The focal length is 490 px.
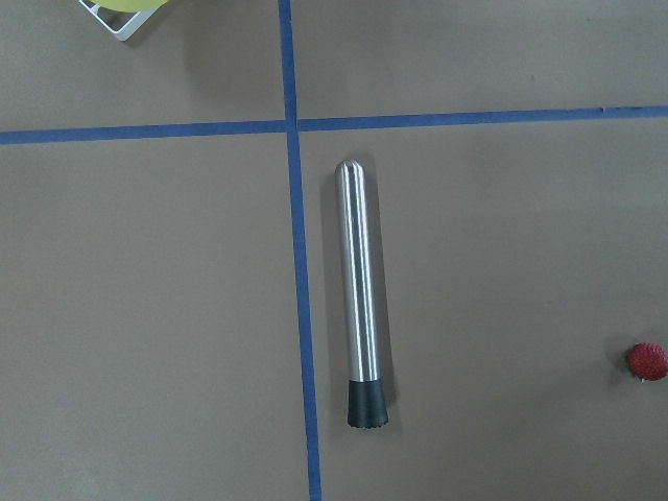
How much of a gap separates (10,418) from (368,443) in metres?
0.280

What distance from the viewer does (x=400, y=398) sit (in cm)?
39.9

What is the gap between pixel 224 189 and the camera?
38.8 cm

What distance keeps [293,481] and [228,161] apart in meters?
0.263

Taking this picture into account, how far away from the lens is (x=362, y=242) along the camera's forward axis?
0.384m

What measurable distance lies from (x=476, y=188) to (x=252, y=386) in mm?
246

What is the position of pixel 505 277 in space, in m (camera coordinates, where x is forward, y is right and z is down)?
(0.408, 0.144, 0.020)

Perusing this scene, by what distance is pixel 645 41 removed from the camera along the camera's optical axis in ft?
1.374

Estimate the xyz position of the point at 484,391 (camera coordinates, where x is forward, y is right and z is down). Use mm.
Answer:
(405, 125, 116)

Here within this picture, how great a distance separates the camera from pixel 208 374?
15.19 inches

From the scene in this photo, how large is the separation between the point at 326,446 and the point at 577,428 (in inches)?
8.45

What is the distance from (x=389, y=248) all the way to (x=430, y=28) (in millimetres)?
186

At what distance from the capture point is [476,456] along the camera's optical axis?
40.4 centimetres

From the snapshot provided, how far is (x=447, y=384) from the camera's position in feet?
1.321

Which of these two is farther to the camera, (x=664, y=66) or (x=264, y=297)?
(x=664, y=66)

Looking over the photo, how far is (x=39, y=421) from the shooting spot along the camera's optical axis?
1.228 ft

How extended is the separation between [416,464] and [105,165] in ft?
1.139

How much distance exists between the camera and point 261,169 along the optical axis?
0.390 meters

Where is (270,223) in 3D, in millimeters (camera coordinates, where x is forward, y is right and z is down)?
(391, -51, -24)

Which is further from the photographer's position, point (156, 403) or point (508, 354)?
point (508, 354)

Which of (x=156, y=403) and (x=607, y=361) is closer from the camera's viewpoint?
(x=156, y=403)
